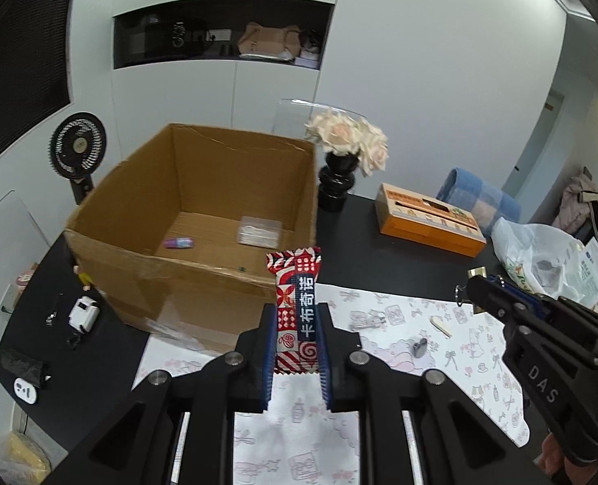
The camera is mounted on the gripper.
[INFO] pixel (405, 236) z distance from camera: 58.1 cm
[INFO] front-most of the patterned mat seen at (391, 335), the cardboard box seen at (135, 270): The cardboard box
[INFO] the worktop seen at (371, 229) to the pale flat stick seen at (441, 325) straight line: 28.1 cm
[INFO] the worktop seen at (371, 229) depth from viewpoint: 59.1 cm
